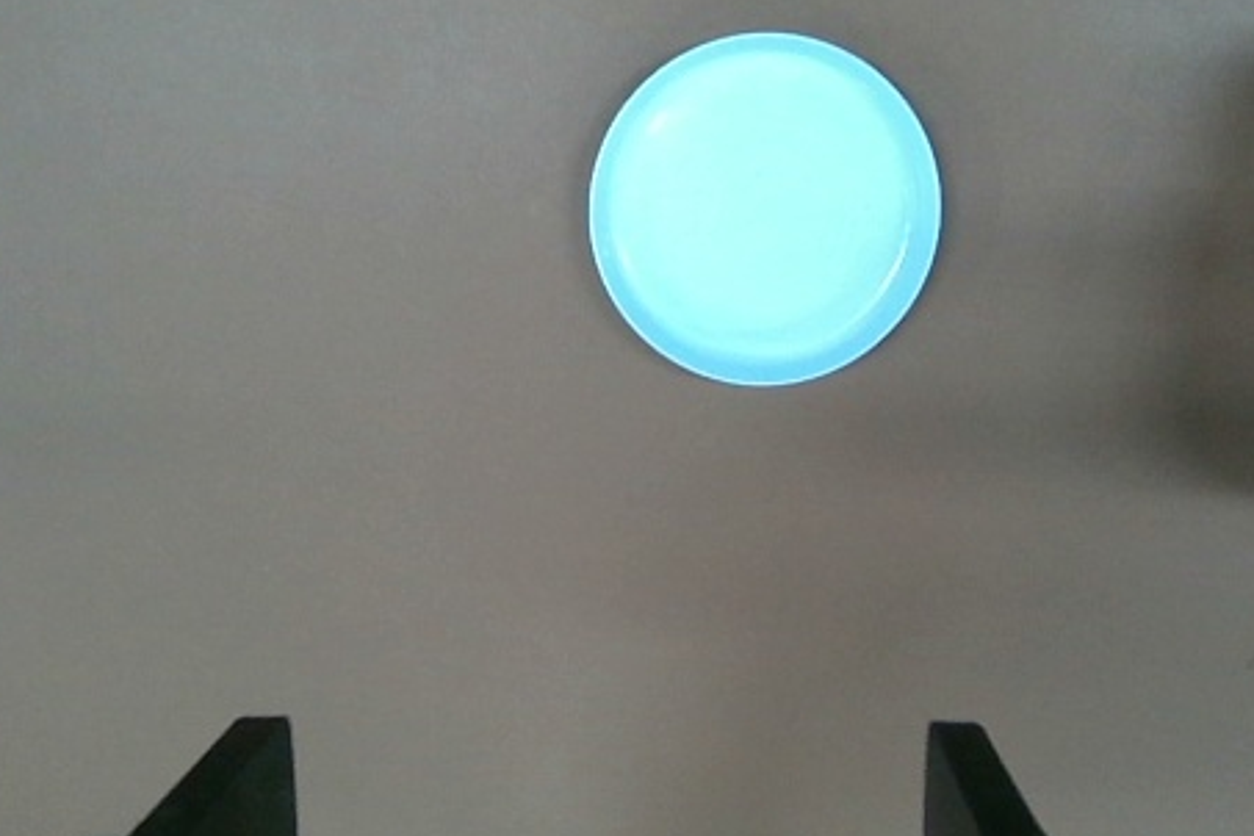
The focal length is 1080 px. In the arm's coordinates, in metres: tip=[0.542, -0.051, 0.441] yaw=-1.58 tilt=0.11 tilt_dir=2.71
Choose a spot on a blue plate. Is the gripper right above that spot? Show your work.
Blue plate: pixel (762, 206)
Where the gripper would land: (692, 339)
Error right in the picture ≈ 0.039 m
Error up in the picture ≈ 0.071 m
Picture right, in the arm's axes = (cos(yaw), sin(yaw)) = (cos(-1.58), sin(-1.58)) = (-0.009, -1.000)
Picture up, in the arm's axes = (-sin(yaw), cos(yaw)) = (1.000, -0.009)
Move = error right · picture right + error up · picture up = 0.039 · (-0.009, -1.000) + 0.071 · (1.000, -0.009) = (0.071, -0.040) m
New position = tip + move = (0.542, -0.051) + (0.071, -0.040) = (0.613, -0.091) m
Distance to move = √(0.071² + (-0.040)²) = 0.081 m
Lined up (within 0.02 m)? 0.081 ≥ 0.02, so no
